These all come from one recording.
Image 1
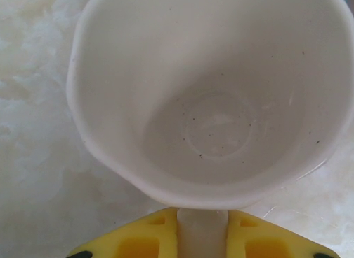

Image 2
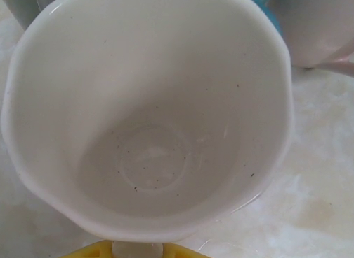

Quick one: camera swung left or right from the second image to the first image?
left
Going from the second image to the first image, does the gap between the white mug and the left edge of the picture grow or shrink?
grow
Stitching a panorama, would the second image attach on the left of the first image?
no
